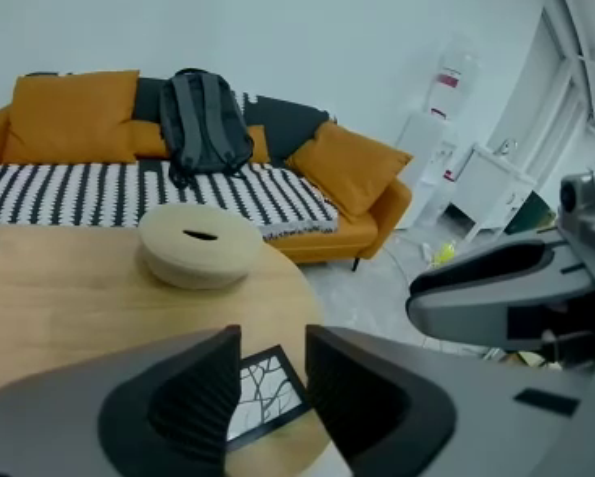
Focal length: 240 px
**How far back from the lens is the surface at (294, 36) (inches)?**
approximately 36.0 in

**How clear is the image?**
It is rather soft and slightly blurry, though the main objects are easy to make out.

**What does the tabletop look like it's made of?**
Light-coloured wood

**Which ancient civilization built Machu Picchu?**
The Inca

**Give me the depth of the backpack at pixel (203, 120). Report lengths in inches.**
approximately 32.6 in

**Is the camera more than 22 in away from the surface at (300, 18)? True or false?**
true

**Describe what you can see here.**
A gripper is over a table holding a round beige object with a slot and a black-bordered item with a branch pattern, with a backpack on an orange sofa behind and another robot gripper on the right.

